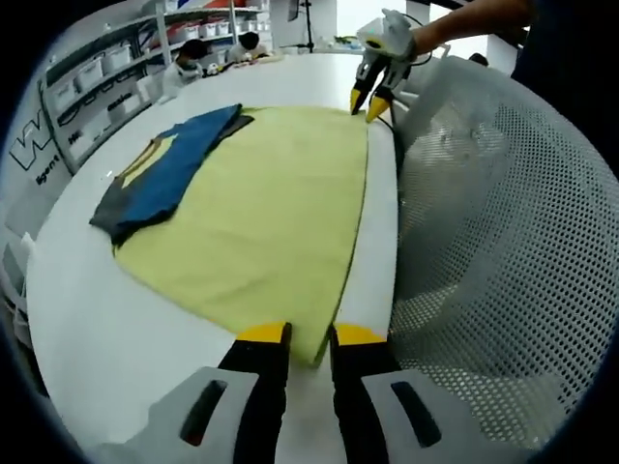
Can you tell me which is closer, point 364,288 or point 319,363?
point 319,363

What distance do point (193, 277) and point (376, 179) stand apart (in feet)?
0.647

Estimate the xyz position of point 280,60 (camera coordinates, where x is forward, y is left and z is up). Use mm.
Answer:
(983, 219, 1115)

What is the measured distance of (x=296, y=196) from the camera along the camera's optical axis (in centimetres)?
19.1

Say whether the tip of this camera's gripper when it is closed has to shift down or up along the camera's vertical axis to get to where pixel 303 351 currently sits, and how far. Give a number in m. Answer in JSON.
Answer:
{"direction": "down", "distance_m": 0.025}

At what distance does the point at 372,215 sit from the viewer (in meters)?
0.176

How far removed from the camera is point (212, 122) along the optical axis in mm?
304

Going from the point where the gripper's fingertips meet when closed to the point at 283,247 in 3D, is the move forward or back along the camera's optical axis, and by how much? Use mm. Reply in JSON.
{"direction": "forward", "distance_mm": 34}

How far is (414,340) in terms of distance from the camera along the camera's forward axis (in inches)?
4.10

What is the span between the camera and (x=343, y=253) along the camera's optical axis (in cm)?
15.4

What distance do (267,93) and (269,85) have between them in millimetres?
104

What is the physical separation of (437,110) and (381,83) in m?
0.114

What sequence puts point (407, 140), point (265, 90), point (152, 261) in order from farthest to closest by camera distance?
point (265, 90) > point (407, 140) > point (152, 261)

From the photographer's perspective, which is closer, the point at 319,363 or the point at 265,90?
the point at 319,363

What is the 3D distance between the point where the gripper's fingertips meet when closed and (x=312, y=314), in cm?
0.5

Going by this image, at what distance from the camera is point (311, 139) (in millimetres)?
256

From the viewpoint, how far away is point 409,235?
0.530 ft

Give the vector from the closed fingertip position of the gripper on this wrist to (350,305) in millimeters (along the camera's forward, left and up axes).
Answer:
(6, -27, 0)

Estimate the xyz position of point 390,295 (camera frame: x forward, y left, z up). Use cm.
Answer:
(13.3, -5.4, -4.5)

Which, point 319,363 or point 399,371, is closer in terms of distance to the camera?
point 399,371

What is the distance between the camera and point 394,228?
0.550ft

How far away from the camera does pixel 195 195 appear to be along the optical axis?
200 millimetres

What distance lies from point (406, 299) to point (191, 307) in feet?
0.521

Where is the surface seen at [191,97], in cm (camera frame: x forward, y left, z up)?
(56.4, 47.0, 51.9)

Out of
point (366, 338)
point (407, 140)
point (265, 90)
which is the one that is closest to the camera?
point (366, 338)

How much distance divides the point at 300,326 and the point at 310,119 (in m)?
0.300

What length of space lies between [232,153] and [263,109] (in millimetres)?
165
